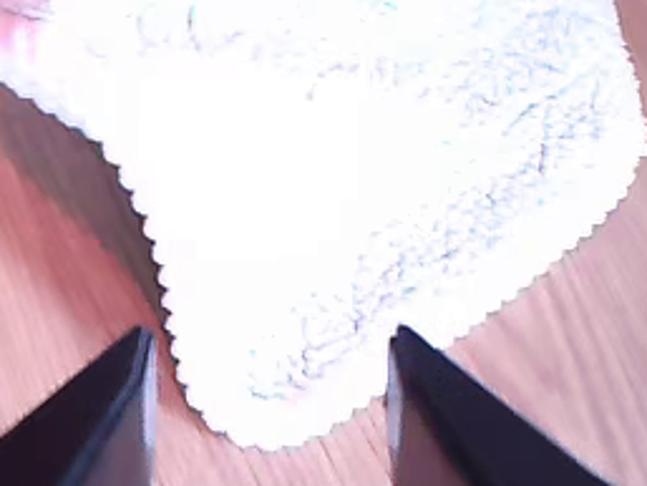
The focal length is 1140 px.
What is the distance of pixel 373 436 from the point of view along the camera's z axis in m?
0.262

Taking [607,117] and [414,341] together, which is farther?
[607,117]

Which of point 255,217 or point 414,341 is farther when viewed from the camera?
point 255,217

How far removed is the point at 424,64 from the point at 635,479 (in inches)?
4.45

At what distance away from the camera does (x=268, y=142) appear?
25.3 centimetres

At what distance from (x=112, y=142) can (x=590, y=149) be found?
128mm

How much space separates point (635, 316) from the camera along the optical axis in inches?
12.20

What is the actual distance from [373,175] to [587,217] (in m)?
0.061

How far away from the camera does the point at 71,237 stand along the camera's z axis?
0.247 m

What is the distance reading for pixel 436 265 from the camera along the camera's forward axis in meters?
0.279

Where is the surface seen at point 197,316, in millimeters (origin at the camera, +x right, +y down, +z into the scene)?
(-27, 16, 247)

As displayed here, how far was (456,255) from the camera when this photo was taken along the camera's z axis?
282mm

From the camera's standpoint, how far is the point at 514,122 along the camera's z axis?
0.936ft

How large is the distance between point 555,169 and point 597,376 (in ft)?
0.174

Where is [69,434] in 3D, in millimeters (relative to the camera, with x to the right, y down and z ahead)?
(-23, 17, 103)

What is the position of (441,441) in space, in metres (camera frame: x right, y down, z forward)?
(0.011, 0.018, 0.106)

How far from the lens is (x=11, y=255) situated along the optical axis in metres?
0.240

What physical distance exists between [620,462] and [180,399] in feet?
0.371

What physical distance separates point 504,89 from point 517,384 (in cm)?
7.2

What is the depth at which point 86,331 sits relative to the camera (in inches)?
9.49
